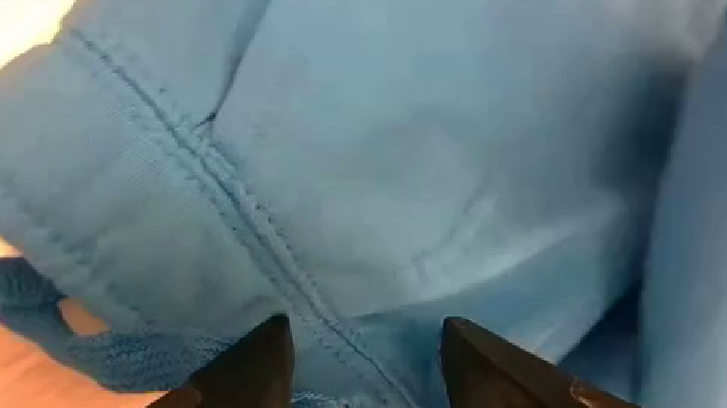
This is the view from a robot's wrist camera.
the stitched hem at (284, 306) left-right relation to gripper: Left.
